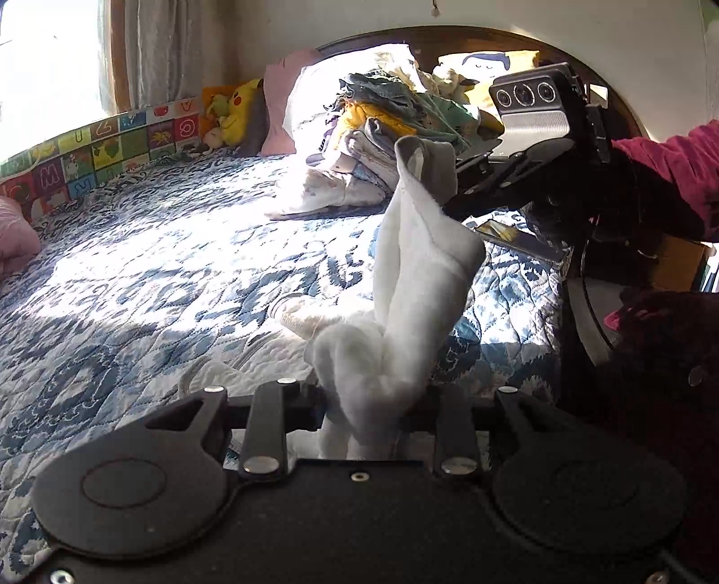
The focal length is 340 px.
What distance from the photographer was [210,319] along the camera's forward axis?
0.38m

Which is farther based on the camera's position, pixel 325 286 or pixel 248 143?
pixel 248 143

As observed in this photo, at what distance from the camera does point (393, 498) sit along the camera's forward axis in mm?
53

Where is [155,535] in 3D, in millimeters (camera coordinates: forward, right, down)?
(36, -34, 40)

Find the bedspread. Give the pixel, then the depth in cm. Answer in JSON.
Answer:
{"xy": [135, 270], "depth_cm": 52.2}

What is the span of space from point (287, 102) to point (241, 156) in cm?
37.0

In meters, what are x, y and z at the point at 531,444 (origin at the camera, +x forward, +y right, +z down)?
(0.061, 0.038, 0.034)

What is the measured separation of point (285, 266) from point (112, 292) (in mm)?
313

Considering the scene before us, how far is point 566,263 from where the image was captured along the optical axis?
45.3 cm

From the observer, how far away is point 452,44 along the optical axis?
1004mm

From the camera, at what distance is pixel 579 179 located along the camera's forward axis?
0.18m

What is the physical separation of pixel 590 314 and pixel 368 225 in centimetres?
40.6

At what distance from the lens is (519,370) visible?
29.0cm

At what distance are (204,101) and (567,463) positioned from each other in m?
2.16

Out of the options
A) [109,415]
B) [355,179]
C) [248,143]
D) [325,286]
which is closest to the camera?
[109,415]

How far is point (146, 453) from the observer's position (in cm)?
5.4

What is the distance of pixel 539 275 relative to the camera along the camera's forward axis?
0.43 meters

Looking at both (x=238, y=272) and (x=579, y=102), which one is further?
(x=238, y=272)
